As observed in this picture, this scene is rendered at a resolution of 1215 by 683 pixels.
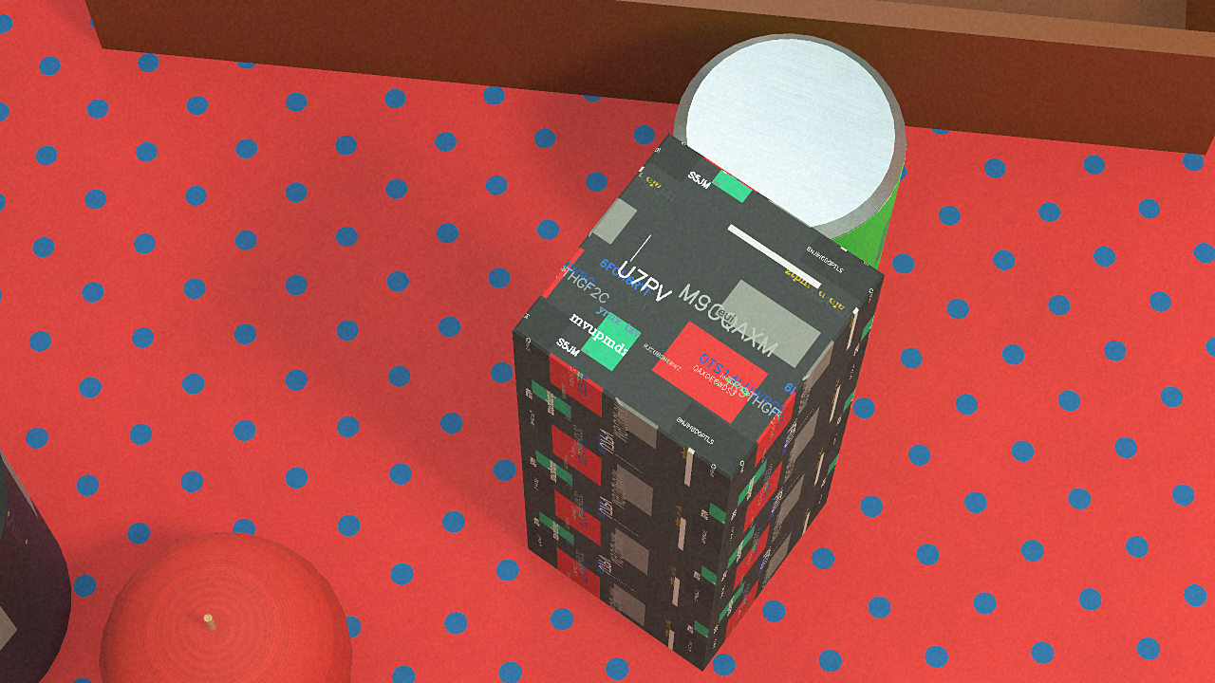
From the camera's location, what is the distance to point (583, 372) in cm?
75.5

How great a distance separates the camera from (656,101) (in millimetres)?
1012

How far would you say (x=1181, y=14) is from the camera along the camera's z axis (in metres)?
1.023

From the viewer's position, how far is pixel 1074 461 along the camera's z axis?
0.964 meters

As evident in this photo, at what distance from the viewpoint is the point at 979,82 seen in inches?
38.24

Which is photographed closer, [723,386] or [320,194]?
[723,386]

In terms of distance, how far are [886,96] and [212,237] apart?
0.253 m

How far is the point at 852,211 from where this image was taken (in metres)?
0.878

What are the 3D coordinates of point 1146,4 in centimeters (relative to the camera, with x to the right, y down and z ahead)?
(19.7, -12.3, 102.4)

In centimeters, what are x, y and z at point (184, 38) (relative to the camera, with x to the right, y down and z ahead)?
(-15.1, -10.8, 100.4)

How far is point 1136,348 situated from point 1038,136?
0.086 meters

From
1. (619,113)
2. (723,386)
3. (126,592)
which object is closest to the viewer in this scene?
(723,386)

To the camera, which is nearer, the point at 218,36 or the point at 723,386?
the point at 723,386

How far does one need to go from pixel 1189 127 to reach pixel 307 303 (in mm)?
316

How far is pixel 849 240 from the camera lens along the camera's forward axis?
887 mm

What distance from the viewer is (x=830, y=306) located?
762 mm
